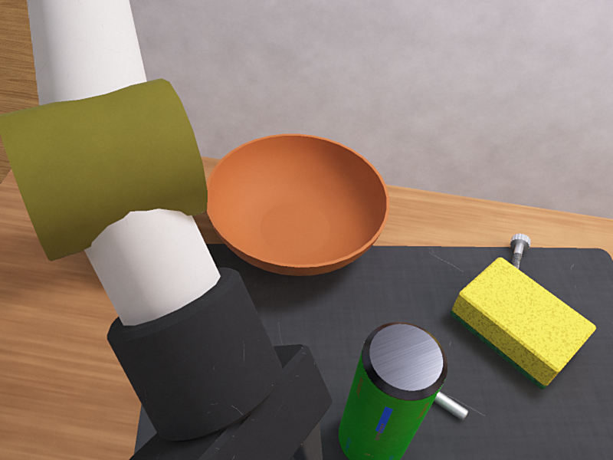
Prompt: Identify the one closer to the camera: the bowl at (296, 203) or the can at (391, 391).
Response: The can

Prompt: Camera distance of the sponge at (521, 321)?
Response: 488 mm

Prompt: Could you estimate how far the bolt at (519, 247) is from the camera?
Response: 573 mm

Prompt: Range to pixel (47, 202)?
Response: 229 mm

